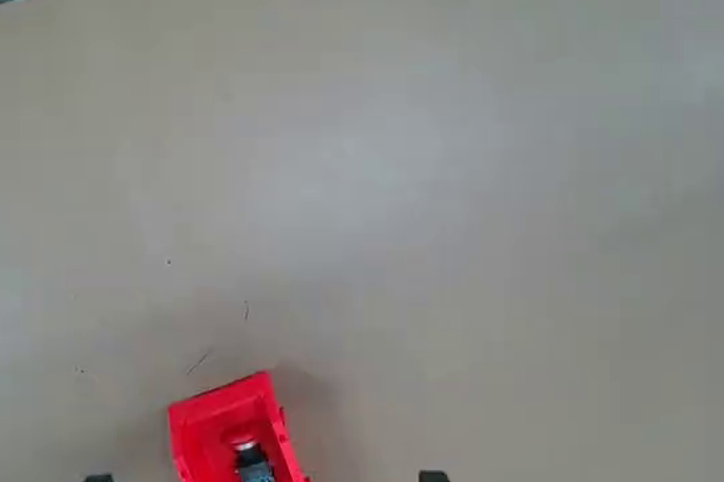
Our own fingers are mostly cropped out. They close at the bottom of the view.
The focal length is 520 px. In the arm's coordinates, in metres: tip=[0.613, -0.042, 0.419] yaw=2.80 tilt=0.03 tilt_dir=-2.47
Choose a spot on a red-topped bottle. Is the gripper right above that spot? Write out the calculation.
Red-topped bottle: pixel (252, 472)
Spot straight below the gripper: (287, 313)
Gap right in the picture ≈ -0.039 m
Gap up in the picture ≈ -0.173 m
Picture right, in the arm's axes = (cos(yaw), sin(yaw)) = (cos(2.80), sin(2.80)) = (-0.942, 0.335)
Picture up, in the arm's axes = (-sin(yaw), cos(yaw)) = (-0.335, -0.942)
Move = gap right × picture right + gap up × picture up = -0.039 × (-0.942, 0.335) + (-0.173) × (-0.335, -0.942) = (0.095, 0.150) m
Goal = tip + move = (0.613, -0.042) + (0.095, 0.150) = (0.708, 0.108) m
Length of the move = √(0.095² + 0.150²) = 0.178 m
Lined up (within 0.02 m)? 0.178 ≥ 0.02, so no
